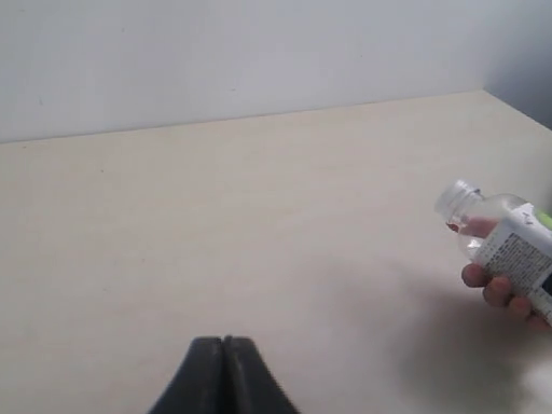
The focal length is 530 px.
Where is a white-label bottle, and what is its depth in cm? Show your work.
Position in the image: (520, 245)
Endpoints: (496, 275), (546, 214)
Apparent size = √((546 - 496)² + (275 - 214)²) = 79 px
Physical size ≈ 5.4 cm
Depth = focal length · physical size / apparent size = 530 · 5.4 / 79 = 36.2 cm
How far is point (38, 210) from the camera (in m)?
0.527
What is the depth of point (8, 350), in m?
0.399
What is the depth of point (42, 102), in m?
0.600
